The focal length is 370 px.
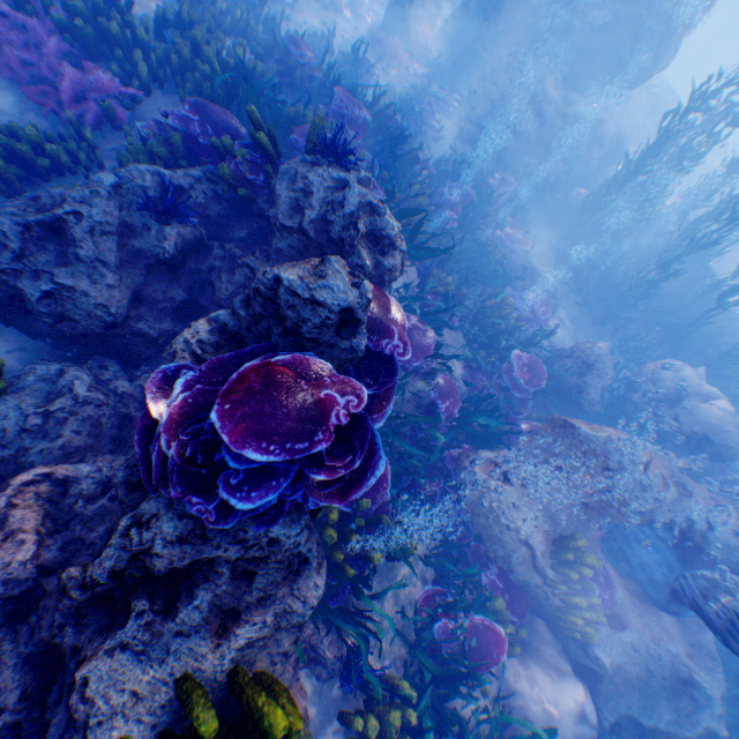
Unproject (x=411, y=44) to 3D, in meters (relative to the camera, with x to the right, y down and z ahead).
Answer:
(1.88, -14.53, 16.52)

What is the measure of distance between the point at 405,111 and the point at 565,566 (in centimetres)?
1538

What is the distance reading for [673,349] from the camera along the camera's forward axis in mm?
12328

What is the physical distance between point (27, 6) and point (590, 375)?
12648mm

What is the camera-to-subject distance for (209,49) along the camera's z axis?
6391 millimetres

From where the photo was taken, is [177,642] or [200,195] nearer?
[177,642]

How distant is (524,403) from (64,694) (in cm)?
893

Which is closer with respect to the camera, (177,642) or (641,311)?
(177,642)

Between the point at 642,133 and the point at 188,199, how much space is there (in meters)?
28.1

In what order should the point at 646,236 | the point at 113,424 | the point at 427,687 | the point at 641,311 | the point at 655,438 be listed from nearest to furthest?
the point at 113,424 → the point at 427,687 → the point at 655,438 → the point at 641,311 → the point at 646,236

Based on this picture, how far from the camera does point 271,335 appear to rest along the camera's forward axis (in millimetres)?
3299

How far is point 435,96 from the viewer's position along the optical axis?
1583 cm

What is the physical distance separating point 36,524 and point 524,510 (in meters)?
6.35

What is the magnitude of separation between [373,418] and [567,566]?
4842 mm

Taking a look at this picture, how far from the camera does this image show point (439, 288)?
8492 millimetres

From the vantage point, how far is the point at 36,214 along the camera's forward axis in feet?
12.0

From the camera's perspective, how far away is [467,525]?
7418 mm

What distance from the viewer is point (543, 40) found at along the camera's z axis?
48.2ft

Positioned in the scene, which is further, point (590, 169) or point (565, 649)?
point (590, 169)

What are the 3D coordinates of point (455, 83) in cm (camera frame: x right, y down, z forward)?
(428, -1421, 1838)

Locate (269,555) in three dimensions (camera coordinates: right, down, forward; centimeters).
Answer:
(-69, 130, 257)

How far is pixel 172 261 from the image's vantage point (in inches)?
174

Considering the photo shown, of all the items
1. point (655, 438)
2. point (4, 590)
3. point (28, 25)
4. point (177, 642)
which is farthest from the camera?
point (655, 438)
